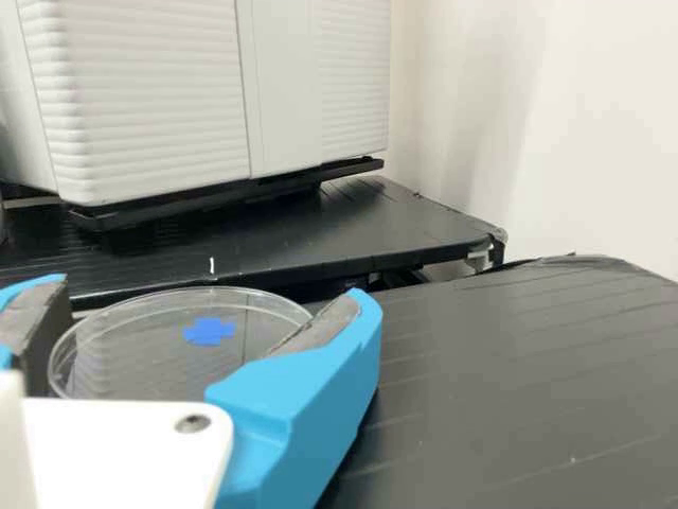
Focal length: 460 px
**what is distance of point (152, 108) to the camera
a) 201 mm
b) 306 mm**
b) 306 mm

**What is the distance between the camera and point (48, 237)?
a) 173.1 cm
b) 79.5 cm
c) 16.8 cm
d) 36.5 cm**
d) 36.5 cm

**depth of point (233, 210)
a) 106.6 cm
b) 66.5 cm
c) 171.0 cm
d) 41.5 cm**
d) 41.5 cm

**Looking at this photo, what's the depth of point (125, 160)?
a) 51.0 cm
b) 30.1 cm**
b) 30.1 cm

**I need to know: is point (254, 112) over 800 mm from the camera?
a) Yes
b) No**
b) No

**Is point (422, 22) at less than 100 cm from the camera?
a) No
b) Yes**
b) Yes

